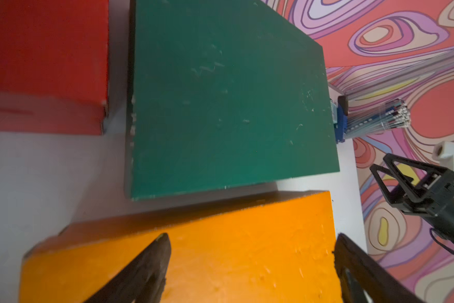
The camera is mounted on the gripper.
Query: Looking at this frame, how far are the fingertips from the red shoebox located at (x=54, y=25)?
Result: 179 mm
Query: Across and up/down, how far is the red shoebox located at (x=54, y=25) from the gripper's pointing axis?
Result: left by 128 mm, up by 102 mm
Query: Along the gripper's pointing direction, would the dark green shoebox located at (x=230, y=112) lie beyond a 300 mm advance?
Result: no
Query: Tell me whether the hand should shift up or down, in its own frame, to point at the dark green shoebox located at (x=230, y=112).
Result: up
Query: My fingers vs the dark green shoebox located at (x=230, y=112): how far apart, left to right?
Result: left by 21 mm
